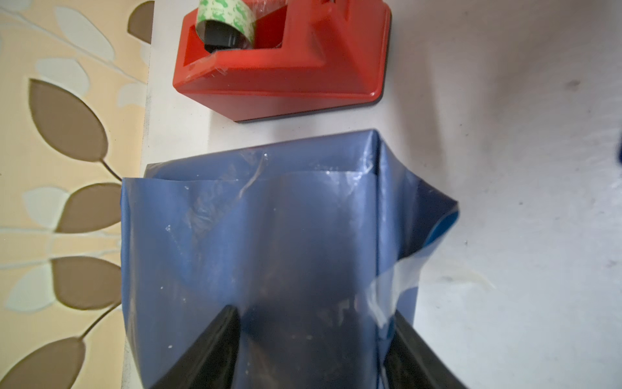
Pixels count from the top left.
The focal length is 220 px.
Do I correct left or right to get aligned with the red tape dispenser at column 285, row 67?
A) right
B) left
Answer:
B) left
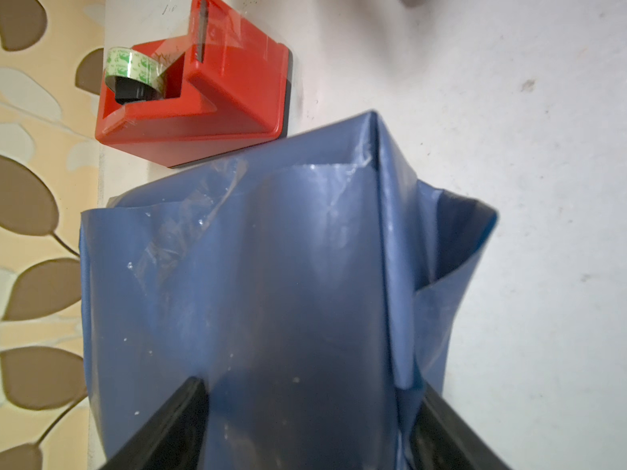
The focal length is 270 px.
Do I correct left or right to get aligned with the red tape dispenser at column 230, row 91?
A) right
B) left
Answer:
B) left
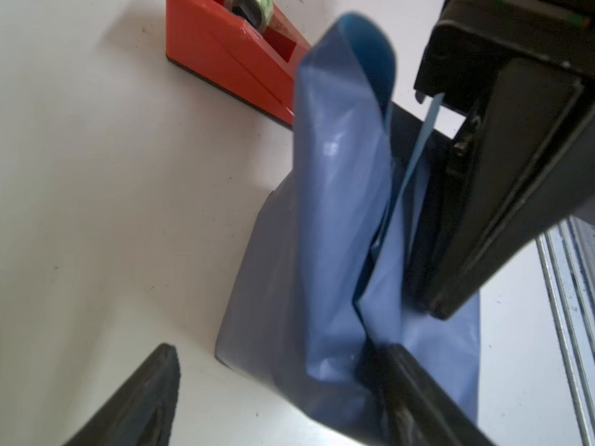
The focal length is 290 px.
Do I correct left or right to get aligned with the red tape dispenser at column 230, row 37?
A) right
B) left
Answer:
B) left
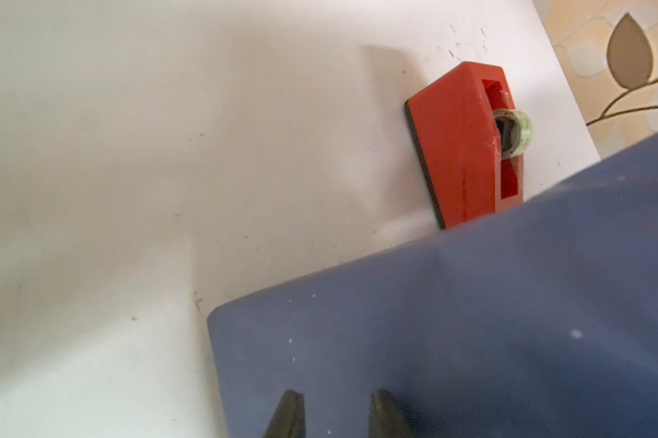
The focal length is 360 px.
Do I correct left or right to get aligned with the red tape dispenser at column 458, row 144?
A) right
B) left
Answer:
A) right
